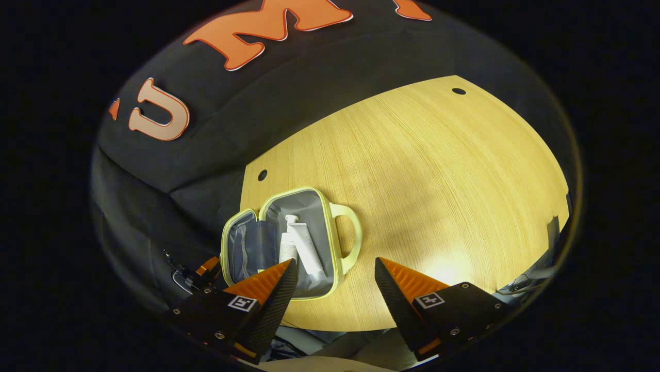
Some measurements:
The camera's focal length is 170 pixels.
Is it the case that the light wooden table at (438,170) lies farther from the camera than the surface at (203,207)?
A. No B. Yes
A
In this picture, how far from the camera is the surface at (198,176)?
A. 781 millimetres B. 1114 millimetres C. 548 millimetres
C
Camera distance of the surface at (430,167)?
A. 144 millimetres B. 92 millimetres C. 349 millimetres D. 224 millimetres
C
